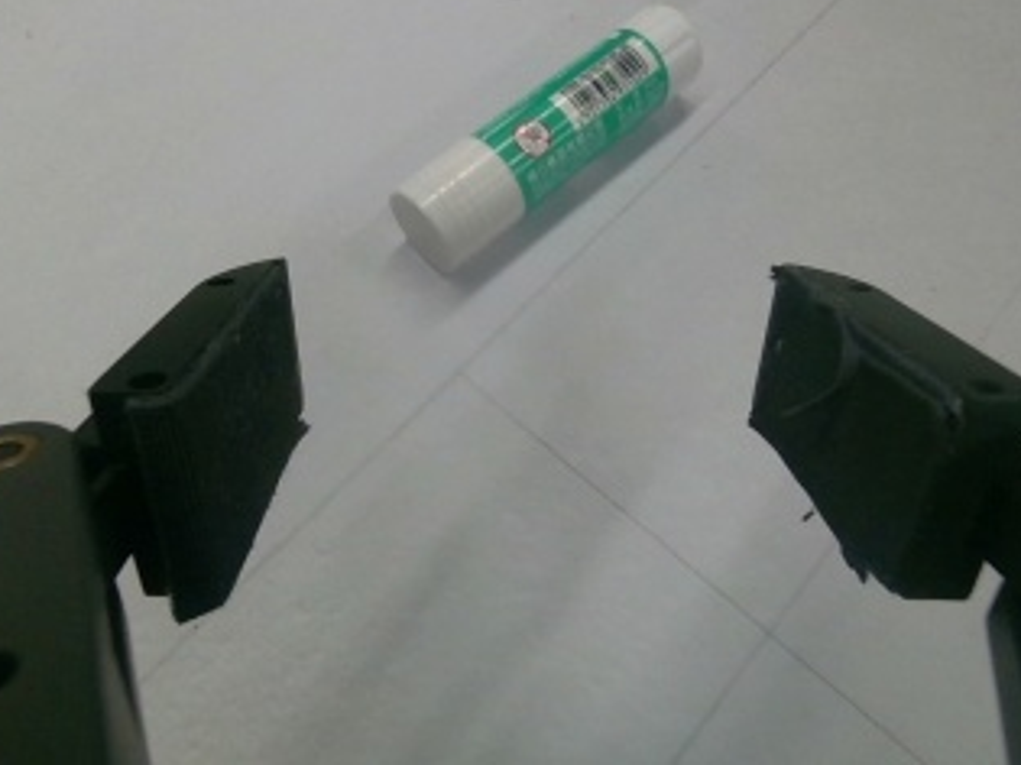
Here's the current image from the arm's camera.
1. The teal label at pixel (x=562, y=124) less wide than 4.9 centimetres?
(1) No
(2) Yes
(2) Yes
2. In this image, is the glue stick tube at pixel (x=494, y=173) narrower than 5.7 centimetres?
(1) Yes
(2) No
(1) Yes
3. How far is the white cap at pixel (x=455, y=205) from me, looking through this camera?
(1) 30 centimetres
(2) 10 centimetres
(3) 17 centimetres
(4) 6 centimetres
(3) 17 centimetres
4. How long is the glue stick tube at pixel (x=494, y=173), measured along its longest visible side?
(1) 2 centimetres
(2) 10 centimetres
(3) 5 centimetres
(2) 10 centimetres
